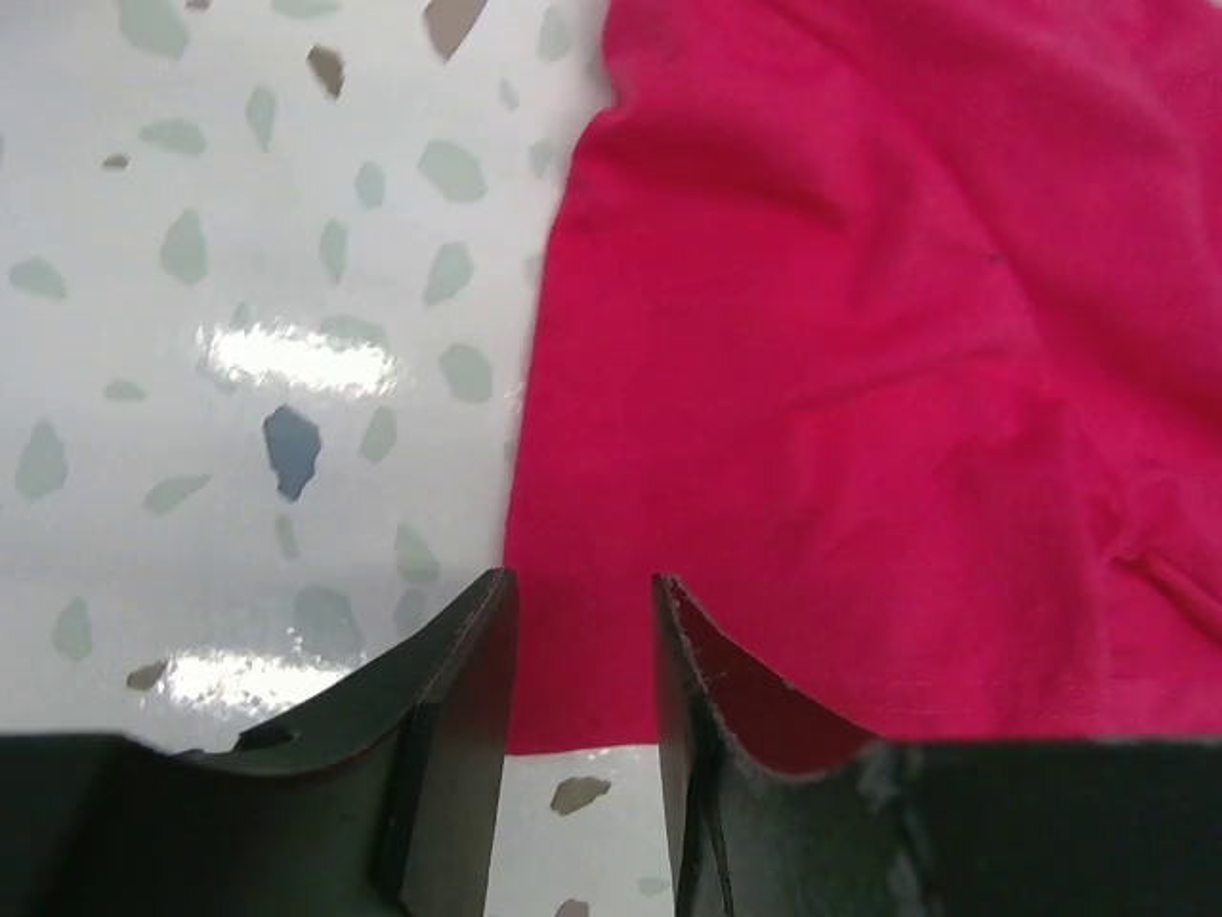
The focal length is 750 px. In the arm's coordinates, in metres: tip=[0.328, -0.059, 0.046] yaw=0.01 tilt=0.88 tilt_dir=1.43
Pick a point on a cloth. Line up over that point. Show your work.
Cloth: pixel (875, 371)
Spot straight below the gripper: (562, 568)
Offset right in the picture ≈ 0.082 m
Offset up in the picture ≈ 0.050 m
Picture right, in the arm's axes = (cos(yaw), sin(yaw)) = (cos(0.01), sin(0.01)) = (1.000, 0.010)
Picture up, in the arm's axes = (-sin(yaw), cos(yaw)) = (-0.010, 1.000)
Move = offset right · picture right + offset up · picture up = 0.082 · (1.000, 0.010) + 0.050 · (-0.010, 1.000) = (0.082, 0.051) m
Target = tip + move = (0.328, -0.059) + (0.082, 0.051) = (0.410, -0.008) m
Length of the move = √(0.082² + 0.051²) = 0.097 m
Lined up to begin with (within 0.02 m)? 0.097 ≥ 0.02, so no
